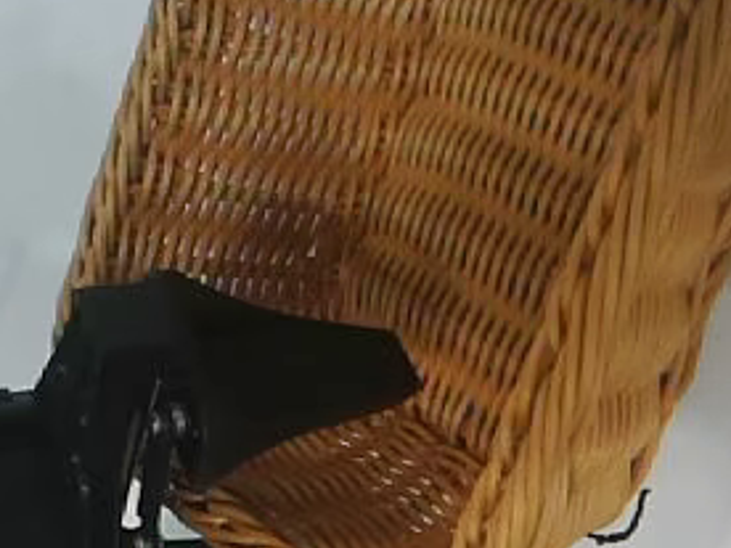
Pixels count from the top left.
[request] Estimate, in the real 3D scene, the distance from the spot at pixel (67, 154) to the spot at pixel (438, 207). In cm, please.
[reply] Approx. 23.1 centimetres
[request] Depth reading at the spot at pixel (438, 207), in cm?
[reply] Approx. 41.3 centimetres
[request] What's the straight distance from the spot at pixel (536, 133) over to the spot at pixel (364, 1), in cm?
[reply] Approx. 6.8 centimetres
